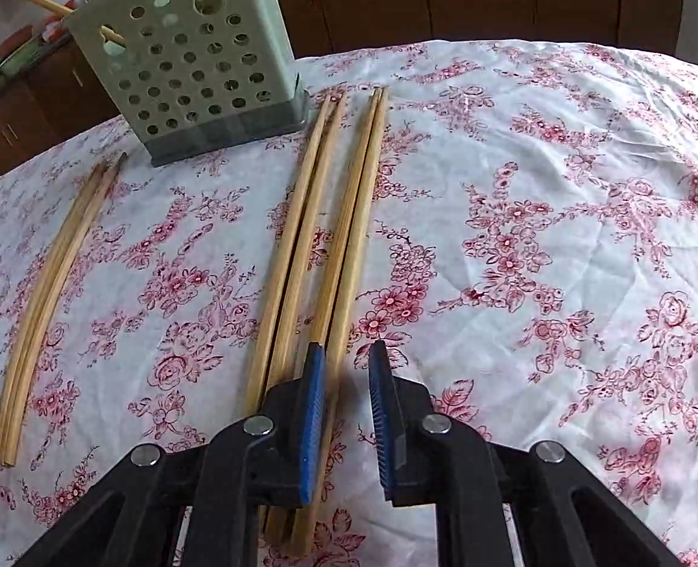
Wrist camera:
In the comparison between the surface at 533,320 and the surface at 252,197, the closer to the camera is the surface at 533,320.
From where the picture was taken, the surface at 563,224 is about 15 cm away.
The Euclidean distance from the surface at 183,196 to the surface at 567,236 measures 22 cm.
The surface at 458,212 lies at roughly 17 cm from the camera.
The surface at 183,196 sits 22 cm from the camera.
